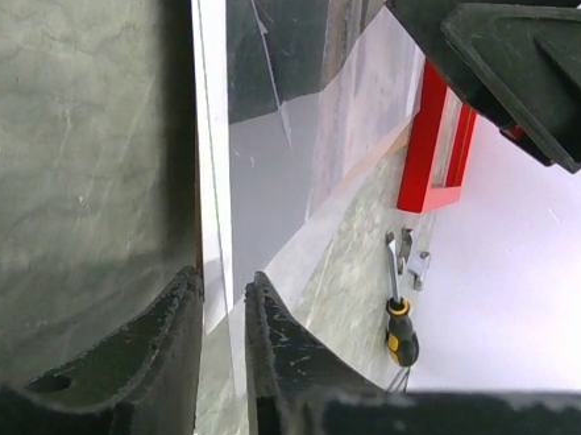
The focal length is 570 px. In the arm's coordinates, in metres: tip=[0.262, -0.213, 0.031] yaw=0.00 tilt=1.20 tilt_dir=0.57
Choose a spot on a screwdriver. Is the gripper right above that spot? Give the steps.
Screwdriver: at (403, 347)
Where the gripper would land: (158, 264)
Gap right in the picture: about 0.368 m
Gap up in the picture: about -0.242 m
Picture right, in the arm's axes = (cos(yaw), sin(yaw)) = (cos(0.00), sin(0.00)) = (1.000, 0.000)
Picture up, in the arm's axes = (-sin(yaw), cos(yaw)) = (0.000, 1.000)
Move = gap right * picture right + gap up * picture up = 0.368 * (1.000, 0.000) + (-0.242) * (0.000, 1.000) = (0.368, -0.242) m
New position = tip + move = (0.262, -0.213) + (0.368, -0.242) = (0.630, -0.455) m
Length of the move = sqrt(0.368^2 + (-0.242)^2) = 0.440 m
Lined up (within 0.02 m)? 0.440 >= 0.02, so no
